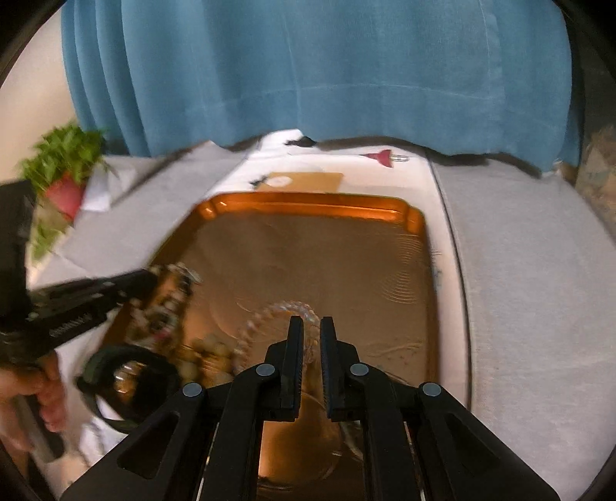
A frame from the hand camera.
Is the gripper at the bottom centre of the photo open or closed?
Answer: The gripper is slightly open, with a narrow gap between its two fingers.
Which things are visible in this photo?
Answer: Tray, beaded items, gripper, blue curtain, potted plant, hand
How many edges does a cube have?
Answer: Twelve edges
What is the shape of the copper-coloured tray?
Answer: It is rectangular with rounded corners.
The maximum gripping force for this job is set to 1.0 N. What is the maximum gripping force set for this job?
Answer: 1.0 N
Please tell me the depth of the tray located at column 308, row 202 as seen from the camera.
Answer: It's roughly 24.1 cm from the lens.
